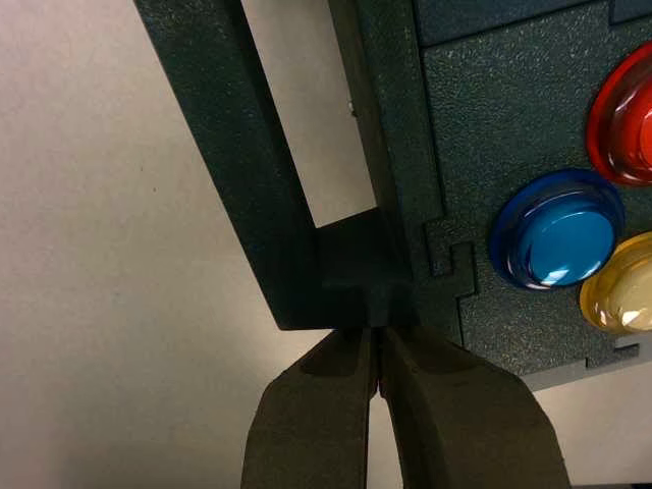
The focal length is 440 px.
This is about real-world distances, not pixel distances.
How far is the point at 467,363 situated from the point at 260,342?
15.6cm

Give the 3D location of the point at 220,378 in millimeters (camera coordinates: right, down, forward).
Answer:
(-57, 73, 242)

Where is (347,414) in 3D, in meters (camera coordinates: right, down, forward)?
(0.004, 0.029, 0.074)

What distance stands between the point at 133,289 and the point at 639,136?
201 mm

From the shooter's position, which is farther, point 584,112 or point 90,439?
point 90,439

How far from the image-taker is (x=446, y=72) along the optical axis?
88mm

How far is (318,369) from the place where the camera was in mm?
92

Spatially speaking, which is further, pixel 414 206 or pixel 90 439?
pixel 90 439

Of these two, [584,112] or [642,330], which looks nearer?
[584,112]

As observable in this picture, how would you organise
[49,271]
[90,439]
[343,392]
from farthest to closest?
[90,439], [49,271], [343,392]

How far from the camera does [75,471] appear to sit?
0.273m

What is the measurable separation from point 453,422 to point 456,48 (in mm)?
70

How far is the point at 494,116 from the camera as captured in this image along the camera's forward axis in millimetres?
93

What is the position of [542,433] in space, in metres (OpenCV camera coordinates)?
(0.035, 0.030, 0.068)

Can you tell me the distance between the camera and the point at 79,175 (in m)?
0.181

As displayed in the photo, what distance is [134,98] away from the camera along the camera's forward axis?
0.167 m

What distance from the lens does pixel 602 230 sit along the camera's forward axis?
0.331ft

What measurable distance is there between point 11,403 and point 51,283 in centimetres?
8.8

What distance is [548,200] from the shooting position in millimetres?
100

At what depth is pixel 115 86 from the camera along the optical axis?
0.164m

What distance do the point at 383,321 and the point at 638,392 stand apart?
0.260m

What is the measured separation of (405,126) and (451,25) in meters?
0.021

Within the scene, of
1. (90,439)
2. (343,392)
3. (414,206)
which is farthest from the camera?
(90,439)
